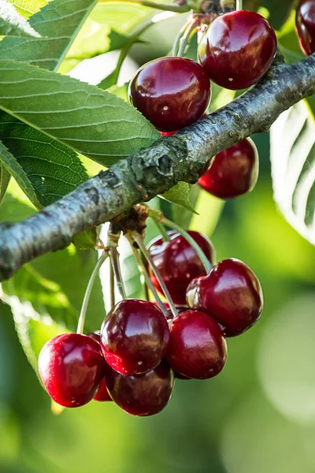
d(the cluster of cherries at column 157, row 334, the cherry pair at column 218, row 62) (centimeters)	8.2
distance from camera to the spot at column 46, row 17 (centimeters)	32.9
distance from camera to the dark red cherry at column 170, row 92 (centimeters)	30.0
the cherry stem at column 155, row 271 → the dark red cherry at column 170, row 92 length (centimeters)	6.7
the cluster of cherries at column 157, row 334 depth estimate (centimeters)	30.4
